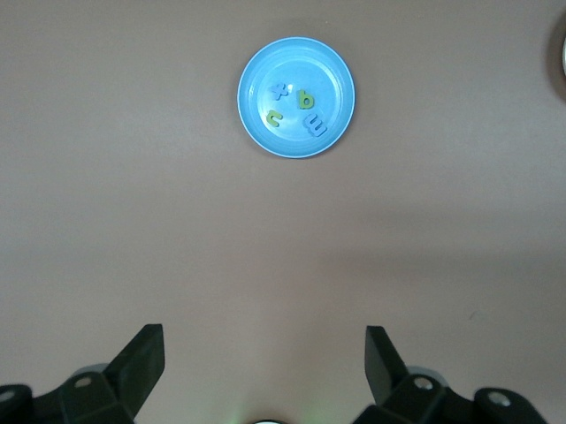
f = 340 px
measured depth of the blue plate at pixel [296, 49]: 0.58 metres.
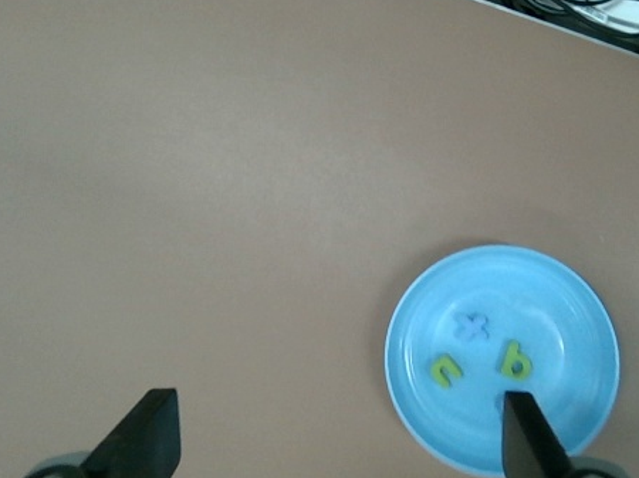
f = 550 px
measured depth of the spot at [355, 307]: 0.52 metres.
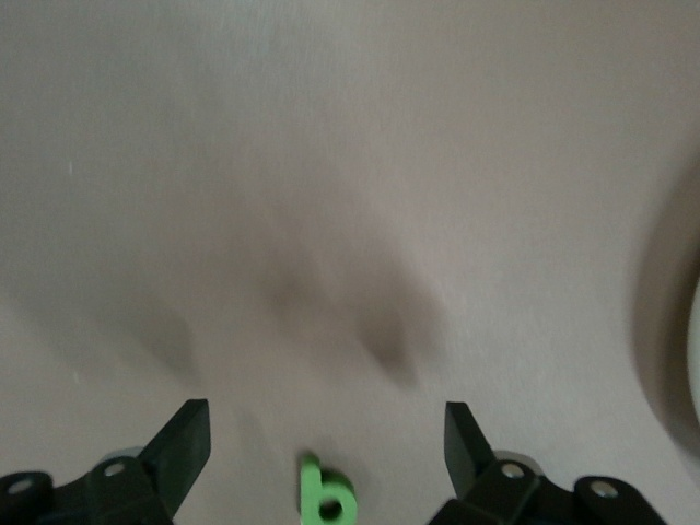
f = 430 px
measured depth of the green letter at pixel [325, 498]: 0.18 metres.
